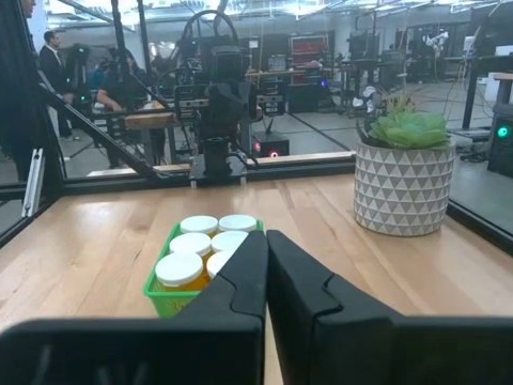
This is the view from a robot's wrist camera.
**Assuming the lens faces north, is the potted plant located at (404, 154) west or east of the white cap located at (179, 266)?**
east

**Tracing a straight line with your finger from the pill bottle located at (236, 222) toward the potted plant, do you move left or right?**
right

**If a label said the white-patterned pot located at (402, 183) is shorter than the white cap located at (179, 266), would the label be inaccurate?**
yes

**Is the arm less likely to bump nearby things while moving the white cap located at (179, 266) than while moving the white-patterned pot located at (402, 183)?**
yes

